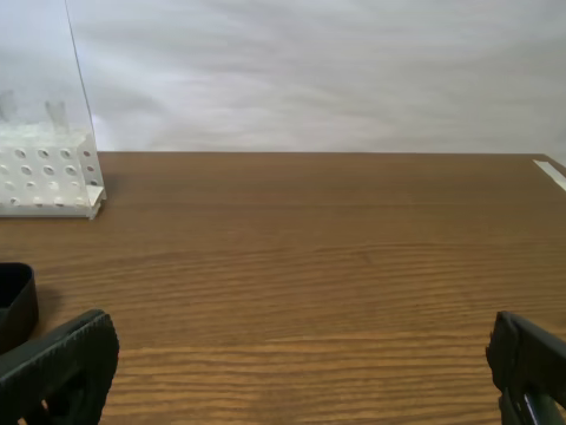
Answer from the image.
Does the rack at (7, 175) appear on the left or right relative to the tool tip? Tell me briefly.
left

What is the remaining forward travel for the fingers to reach the rack at (7, 175)? Tell me briefly.
Something like 269 mm.

